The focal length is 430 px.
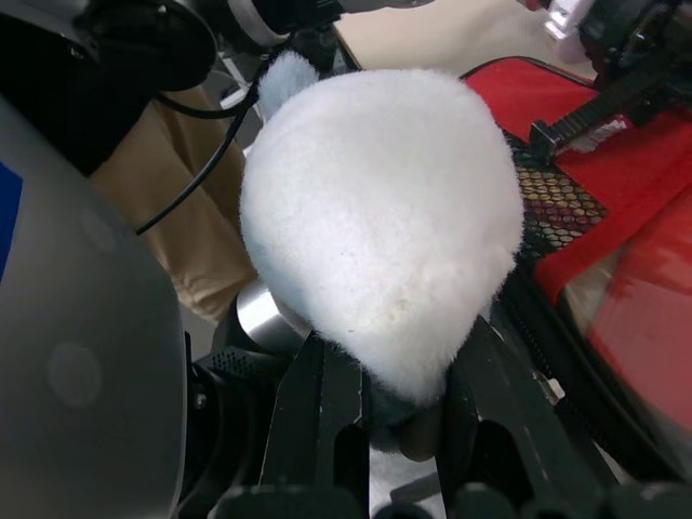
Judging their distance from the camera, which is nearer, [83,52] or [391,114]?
[391,114]

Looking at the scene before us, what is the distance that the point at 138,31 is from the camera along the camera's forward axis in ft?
0.73

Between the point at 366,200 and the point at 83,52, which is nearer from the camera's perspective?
the point at 366,200

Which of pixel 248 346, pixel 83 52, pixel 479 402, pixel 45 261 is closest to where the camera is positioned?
pixel 479 402

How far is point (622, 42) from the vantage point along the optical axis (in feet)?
0.53

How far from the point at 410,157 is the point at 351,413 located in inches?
1.57

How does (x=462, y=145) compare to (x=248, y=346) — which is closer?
(x=462, y=145)

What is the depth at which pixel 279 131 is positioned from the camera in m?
0.07

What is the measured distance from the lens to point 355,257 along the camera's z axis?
0.206ft

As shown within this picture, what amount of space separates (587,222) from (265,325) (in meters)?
0.23

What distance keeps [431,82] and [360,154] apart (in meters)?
0.02

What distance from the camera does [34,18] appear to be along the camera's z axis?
20.7 cm

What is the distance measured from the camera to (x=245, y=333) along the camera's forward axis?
13.17 inches

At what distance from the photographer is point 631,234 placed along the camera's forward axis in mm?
176

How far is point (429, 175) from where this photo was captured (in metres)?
0.07

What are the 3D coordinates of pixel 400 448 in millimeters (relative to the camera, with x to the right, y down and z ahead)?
(10, 32, 73)

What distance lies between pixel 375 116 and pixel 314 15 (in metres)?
0.20

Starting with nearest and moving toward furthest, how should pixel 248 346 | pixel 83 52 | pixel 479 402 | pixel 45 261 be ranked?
pixel 479 402 < pixel 45 261 < pixel 83 52 < pixel 248 346

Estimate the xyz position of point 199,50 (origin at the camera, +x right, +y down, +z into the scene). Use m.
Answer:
(-0.079, -0.118, 0.239)

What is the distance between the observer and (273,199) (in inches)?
2.73

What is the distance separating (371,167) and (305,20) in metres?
0.21

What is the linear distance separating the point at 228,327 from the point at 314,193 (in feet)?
1.02

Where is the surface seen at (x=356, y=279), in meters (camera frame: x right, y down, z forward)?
(0.002, 0.003, 0.063)
